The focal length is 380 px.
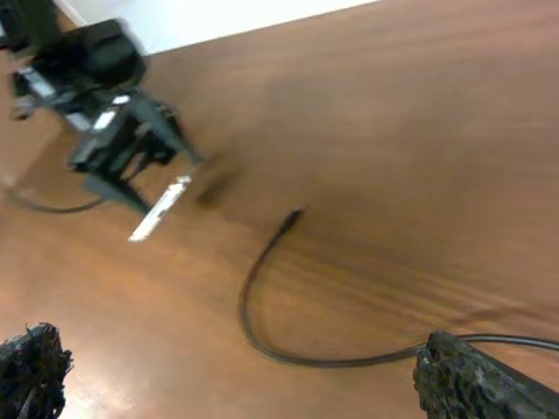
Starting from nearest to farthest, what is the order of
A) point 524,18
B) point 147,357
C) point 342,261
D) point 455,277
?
point 455,277 → point 342,261 → point 147,357 → point 524,18

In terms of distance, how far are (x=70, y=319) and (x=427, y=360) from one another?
0.47 m

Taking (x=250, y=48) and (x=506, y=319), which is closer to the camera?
(x=506, y=319)

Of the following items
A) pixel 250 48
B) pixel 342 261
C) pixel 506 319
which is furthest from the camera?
pixel 250 48

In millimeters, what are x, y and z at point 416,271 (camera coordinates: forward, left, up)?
(291, -101, -46)

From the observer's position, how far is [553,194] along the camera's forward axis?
0.28m

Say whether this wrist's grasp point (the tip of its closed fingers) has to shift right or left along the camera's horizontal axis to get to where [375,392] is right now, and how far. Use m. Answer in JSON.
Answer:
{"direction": "right", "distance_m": 0.071}

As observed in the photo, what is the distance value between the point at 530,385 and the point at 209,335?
30.3 centimetres

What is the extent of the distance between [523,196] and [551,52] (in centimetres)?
16.2

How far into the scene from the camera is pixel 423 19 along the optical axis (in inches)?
18.85

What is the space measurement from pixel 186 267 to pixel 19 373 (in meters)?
0.34

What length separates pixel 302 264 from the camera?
0.34m

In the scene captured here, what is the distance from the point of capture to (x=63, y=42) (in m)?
0.37

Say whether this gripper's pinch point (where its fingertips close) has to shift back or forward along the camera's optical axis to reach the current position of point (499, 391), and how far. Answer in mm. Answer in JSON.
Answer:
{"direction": "back", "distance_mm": 23}

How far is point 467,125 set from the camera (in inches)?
13.86

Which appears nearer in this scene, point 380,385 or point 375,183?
point 380,385

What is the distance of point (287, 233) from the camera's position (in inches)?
14.60

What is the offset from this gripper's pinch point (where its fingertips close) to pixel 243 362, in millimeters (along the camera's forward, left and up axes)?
(214, 21, -91)

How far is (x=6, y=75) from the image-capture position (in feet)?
2.63

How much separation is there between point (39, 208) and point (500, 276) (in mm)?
742

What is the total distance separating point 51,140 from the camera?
35.17 inches

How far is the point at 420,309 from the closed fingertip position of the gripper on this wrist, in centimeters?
21.2

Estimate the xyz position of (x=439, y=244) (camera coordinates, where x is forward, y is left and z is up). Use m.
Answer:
(0.296, -0.120, -0.027)

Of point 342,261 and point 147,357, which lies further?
point 147,357

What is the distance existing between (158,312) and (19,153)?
0.71 m

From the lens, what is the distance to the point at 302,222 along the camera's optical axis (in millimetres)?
371

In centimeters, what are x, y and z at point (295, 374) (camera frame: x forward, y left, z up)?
(28.4, -1.1, -12.3)
